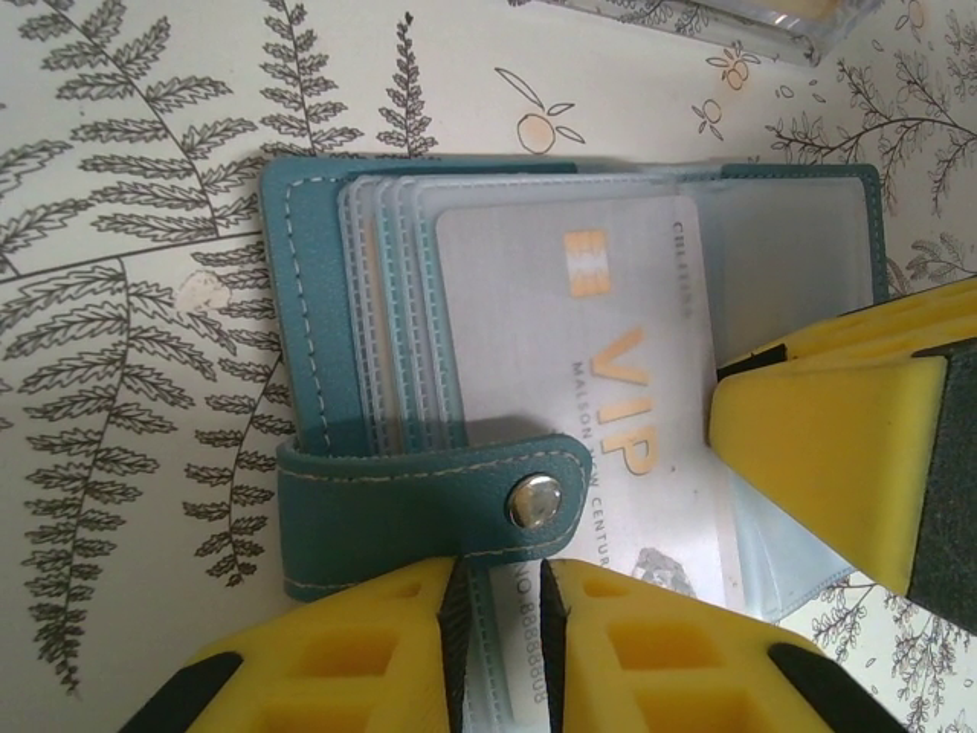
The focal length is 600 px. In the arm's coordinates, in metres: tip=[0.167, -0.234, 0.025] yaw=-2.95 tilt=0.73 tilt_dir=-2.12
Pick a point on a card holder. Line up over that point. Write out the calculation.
Card holder: pixel (313, 306)
Where the gripper would land: (499, 582)
Error right in the image ≈ -0.028 m
Error up in the image ≈ 0.043 m
Image right, in the arm's axes = (cos(yaw), sin(yaw)) = (cos(-2.95), sin(-2.95)) = (-0.982, -0.190)
Image up, in the arm's axes = (-sin(yaw), cos(yaw)) = (0.190, -0.982)
Move = error right × image right + error up × image up = -0.028 × (-0.982, -0.190) + 0.043 × (0.190, -0.982) = (0.036, -0.037) m
Target = tip + move = (0.167, -0.234) + (0.036, -0.037) = (0.203, -0.271) m
Length of the move = √(0.036² + (-0.037)²) = 0.052 m
Already lined up (within 0.02 m)? 0.052 ≥ 0.02, so no
